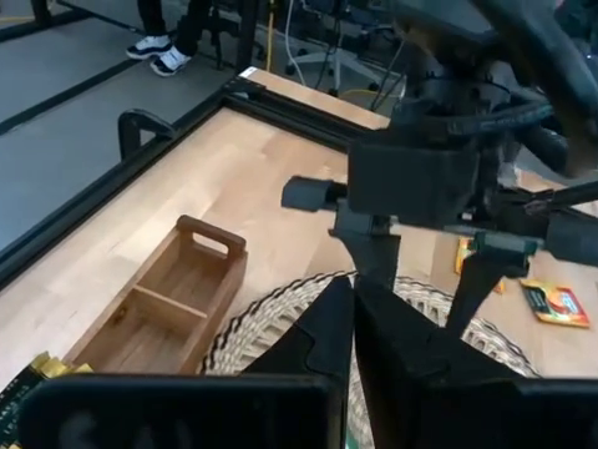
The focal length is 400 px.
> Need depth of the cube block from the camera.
Cube block not visible.
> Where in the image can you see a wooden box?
(165, 306)
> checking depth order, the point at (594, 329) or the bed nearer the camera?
Can't see any bed.
